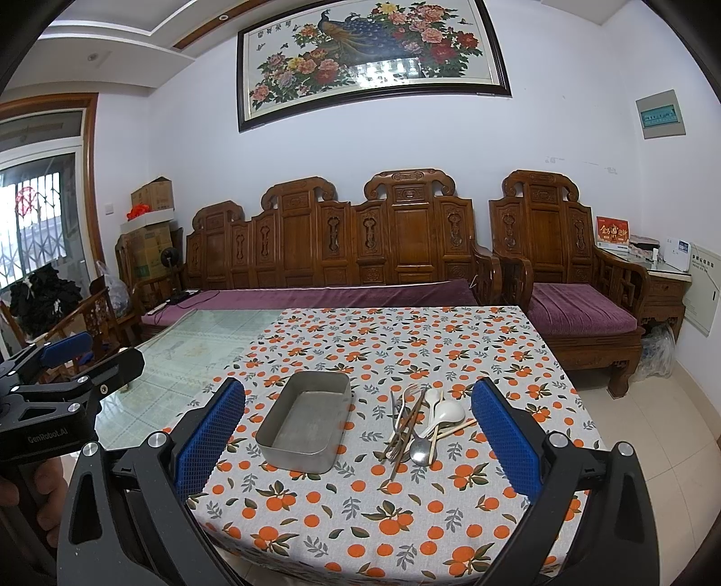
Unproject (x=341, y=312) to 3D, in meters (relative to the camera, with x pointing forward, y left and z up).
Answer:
(0.973, 0.060, -0.028)

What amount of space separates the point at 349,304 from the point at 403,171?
83.0 cm

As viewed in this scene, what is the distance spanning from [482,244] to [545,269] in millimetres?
413

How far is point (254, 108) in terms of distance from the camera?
59.08 inches

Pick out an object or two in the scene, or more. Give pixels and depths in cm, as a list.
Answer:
- metal spoon (420, 451): 39.2 cm
- orange-print tablecloth (383, 343): 73.8 cm
- armchair (572, 280): 127.4 cm
- empty rectangular metal tin (307, 419): 48.7 cm

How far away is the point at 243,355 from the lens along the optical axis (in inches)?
29.12

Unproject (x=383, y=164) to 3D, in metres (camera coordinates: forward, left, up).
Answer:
(1.494, -0.145, 0.825)

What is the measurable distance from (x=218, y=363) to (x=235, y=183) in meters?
1.560

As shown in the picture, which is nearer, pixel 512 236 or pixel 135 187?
pixel 512 236

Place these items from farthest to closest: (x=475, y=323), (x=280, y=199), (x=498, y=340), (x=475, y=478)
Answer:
(x=280, y=199)
(x=475, y=323)
(x=498, y=340)
(x=475, y=478)

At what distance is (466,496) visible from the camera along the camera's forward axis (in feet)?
0.976

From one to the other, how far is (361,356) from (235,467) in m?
0.407

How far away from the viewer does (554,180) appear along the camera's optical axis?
1.220 metres

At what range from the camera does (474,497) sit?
0.957 ft

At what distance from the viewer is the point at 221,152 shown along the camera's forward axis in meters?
1.690

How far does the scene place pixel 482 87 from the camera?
1150mm

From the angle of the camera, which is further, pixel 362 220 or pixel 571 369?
pixel 362 220

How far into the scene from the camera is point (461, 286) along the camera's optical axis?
1.374m
